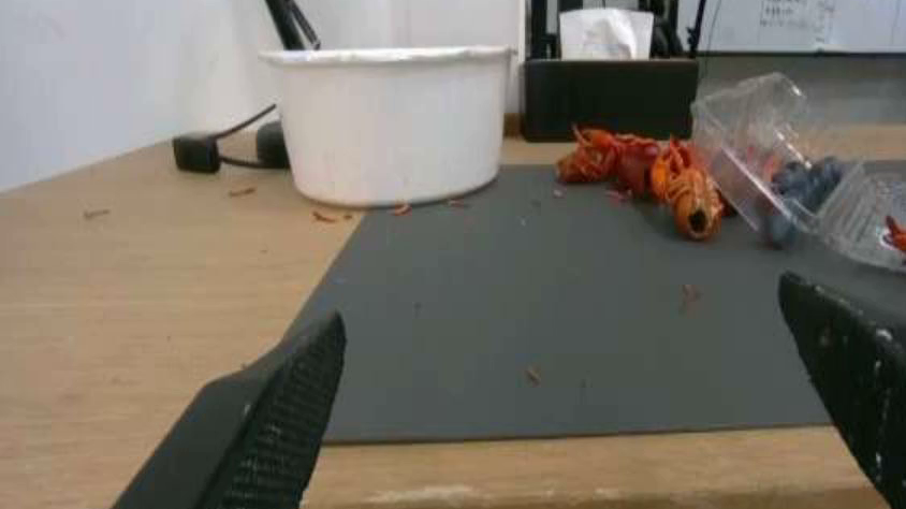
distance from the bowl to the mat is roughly 178 millimetres
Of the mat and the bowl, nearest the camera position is the mat.
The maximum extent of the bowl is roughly 181 millimetres.
